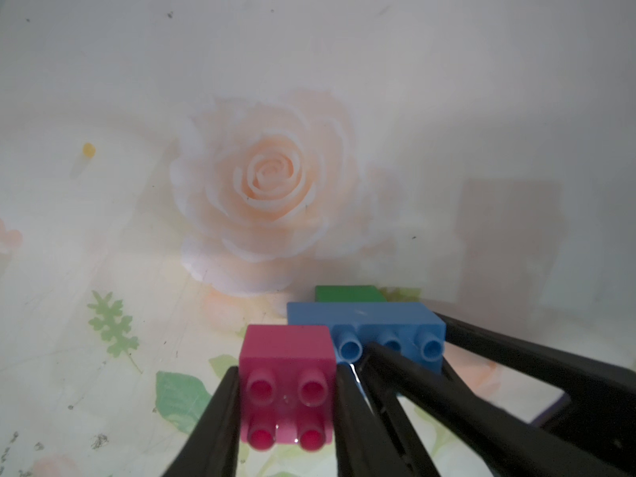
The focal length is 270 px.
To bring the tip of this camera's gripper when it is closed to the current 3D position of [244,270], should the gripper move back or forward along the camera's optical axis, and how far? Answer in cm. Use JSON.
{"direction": "forward", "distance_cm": 4.3}

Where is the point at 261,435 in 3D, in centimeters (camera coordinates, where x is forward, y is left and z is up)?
(6.5, 1.4, -4.5)

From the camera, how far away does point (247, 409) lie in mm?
86

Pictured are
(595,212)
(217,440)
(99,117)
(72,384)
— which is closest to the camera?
(217,440)

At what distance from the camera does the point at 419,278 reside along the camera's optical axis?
0.156 meters

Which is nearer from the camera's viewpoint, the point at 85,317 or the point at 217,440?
the point at 217,440

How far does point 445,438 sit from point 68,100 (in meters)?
0.272

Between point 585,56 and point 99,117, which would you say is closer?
point 99,117

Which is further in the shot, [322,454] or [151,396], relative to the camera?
[151,396]

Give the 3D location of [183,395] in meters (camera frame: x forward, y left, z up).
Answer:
(0.147, 0.077, -0.084)

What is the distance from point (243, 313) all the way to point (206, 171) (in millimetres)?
73

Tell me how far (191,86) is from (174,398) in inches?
6.18

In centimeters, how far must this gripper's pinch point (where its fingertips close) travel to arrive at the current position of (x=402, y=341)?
4.9

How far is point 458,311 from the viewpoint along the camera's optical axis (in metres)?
0.164

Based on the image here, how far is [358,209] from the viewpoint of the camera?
5.63 inches

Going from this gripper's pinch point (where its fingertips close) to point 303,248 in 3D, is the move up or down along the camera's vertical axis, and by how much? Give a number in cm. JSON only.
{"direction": "up", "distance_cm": 4.3}

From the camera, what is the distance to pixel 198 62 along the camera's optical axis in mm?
118

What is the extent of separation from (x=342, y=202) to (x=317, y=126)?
1.49 inches

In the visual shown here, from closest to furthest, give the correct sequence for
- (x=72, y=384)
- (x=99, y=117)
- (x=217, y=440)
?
(x=217, y=440), (x=99, y=117), (x=72, y=384)

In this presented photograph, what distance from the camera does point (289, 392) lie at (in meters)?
0.087

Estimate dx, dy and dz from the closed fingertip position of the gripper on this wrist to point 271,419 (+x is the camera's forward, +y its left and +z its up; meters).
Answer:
(-0.026, 0.002, 0.003)

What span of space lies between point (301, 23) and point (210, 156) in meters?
0.073

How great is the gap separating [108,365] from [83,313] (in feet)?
0.100

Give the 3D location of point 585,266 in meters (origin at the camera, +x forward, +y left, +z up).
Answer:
(0.170, -0.150, -0.014)

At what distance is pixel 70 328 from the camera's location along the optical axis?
130 mm

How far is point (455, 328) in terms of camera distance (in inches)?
5.31

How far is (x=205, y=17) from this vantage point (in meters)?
0.115
